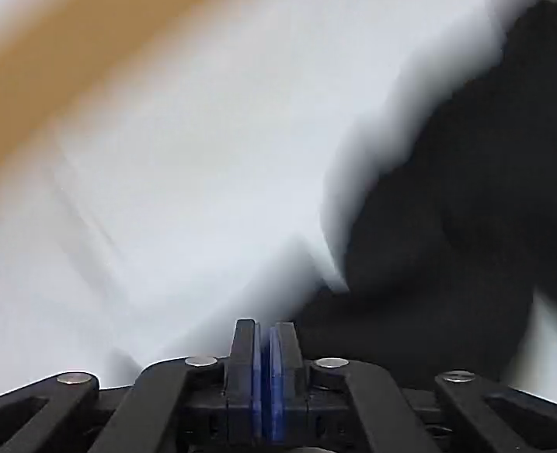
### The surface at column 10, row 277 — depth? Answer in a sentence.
The surface at column 10, row 277 sits 0.682 meters from the camera.

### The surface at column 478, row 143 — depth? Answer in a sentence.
The surface at column 478, row 143 sits 0.463 meters from the camera.

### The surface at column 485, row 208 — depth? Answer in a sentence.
The surface at column 485, row 208 sits 0.412 meters from the camera.

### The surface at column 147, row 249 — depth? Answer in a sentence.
The surface at column 147, row 249 sits 0.583 meters from the camera.

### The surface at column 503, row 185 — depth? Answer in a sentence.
The surface at column 503, row 185 sits 0.419 meters from the camera.

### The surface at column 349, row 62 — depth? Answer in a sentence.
The surface at column 349, row 62 sits 0.661 meters from the camera.

